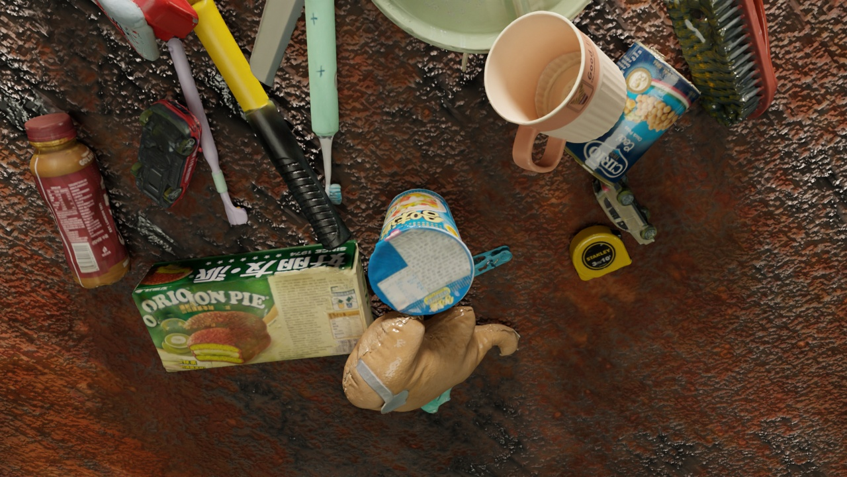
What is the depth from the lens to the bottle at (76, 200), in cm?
61.0
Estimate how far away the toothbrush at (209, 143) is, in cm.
59.5
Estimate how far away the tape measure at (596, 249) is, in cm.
65.4
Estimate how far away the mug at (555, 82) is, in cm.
49.6
